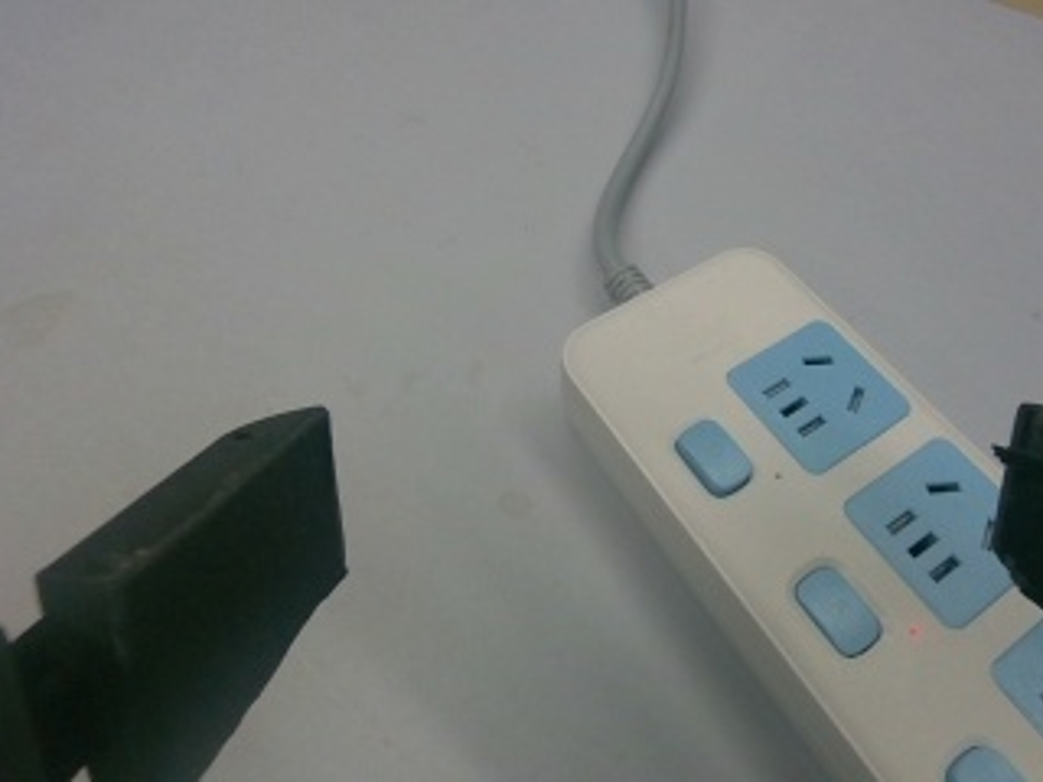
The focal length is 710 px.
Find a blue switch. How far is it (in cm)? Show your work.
Location: (839, 607)
Endpoints: (818, 628), (857, 594)
Apparent size = √((857 - 818)² + (628 - 594)²) = 52 px
Real size ≈ 1.1 cm
Depth = focal length · real size / apparent size = 710 · 1.1 / 52 = 15.0 cm
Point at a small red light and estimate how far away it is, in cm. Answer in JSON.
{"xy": [914, 623], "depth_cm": 14.5}
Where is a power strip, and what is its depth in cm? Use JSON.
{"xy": [764, 503], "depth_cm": 15.9}
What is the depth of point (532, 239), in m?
0.24
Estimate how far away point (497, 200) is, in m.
0.25
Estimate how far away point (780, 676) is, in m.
0.15
